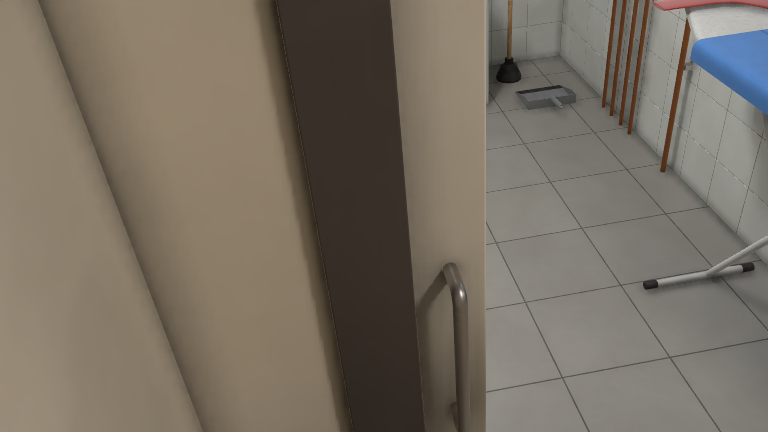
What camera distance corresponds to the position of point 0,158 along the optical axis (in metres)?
0.332

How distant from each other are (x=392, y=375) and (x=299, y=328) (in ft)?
0.331

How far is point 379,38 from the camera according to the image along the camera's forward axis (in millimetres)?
450

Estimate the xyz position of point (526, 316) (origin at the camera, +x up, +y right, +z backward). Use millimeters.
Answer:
(-328, 464, -2230)

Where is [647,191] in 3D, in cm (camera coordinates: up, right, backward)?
(9.8, 105.4, -273.6)

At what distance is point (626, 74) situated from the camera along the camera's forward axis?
3.031 meters

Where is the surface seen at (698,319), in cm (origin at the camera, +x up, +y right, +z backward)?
(-32.6, 99.0, -215.4)

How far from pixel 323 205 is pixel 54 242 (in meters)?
0.195

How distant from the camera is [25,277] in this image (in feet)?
1.107

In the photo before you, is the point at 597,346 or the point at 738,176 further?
the point at 738,176

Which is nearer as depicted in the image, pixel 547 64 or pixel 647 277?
pixel 647 277

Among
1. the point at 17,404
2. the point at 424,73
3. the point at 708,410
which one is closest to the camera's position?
the point at 17,404

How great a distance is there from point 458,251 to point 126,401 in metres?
0.314

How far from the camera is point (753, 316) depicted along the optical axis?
2144 mm

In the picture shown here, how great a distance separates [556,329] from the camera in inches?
85.49

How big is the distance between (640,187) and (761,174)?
535mm

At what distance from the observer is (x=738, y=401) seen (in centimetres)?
189.3

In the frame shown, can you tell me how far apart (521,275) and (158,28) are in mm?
2079

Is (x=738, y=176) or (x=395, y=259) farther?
(x=738, y=176)

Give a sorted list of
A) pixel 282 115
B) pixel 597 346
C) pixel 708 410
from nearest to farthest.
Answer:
pixel 282 115 → pixel 708 410 → pixel 597 346

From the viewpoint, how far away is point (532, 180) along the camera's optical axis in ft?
9.419

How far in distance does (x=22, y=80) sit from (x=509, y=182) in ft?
8.546

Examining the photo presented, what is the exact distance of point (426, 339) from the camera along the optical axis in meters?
0.694
